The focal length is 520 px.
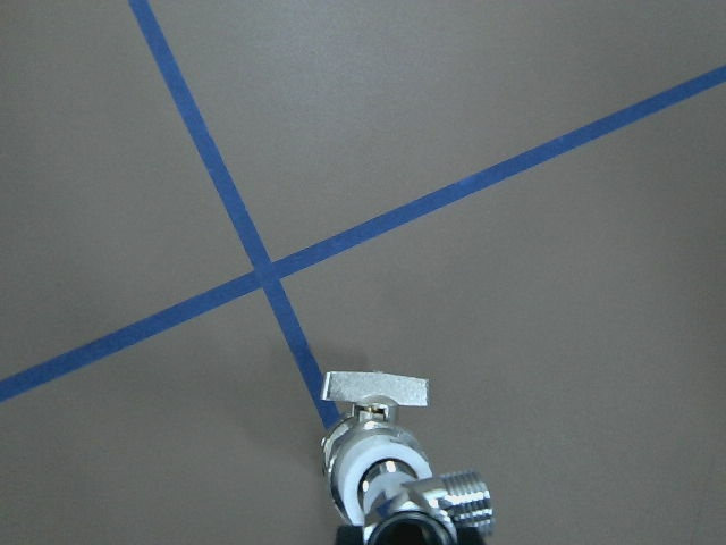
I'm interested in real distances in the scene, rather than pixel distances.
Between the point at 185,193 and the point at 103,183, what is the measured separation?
4.3 centimetres

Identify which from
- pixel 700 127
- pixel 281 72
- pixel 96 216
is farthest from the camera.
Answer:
pixel 700 127

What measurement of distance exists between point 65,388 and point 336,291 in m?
0.146

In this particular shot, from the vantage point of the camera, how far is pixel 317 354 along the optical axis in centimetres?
28.1

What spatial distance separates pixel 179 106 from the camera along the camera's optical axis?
28.9 cm

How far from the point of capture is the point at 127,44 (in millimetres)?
291

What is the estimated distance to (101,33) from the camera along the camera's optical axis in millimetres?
290

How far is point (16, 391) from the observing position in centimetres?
26.1

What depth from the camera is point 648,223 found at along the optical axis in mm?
315

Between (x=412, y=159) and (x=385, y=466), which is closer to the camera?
(x=385, y=466)

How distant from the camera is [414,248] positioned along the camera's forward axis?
29.6cm

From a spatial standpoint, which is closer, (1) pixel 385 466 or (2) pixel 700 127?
(1) pixel 385 466

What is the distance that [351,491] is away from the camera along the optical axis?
7.61 inches

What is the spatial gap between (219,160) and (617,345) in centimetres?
24.9

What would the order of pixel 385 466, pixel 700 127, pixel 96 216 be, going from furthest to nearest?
pixel 700 127 > pixel 96 216 > pixel 385 466

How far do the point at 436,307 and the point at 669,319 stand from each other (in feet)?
0.464

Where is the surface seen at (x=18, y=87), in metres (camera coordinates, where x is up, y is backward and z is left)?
(0.098, -0.280, 0.185)

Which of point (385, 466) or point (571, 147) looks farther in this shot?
point (571, 147)

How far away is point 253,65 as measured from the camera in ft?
0.978

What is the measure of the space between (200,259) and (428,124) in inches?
5.93

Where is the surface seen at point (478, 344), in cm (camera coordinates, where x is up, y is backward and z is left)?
(-4.1, -29.3, -6.4)

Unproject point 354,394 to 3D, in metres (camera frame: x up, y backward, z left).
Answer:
(-0.056, -0.235, 0.004)

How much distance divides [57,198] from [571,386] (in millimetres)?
298
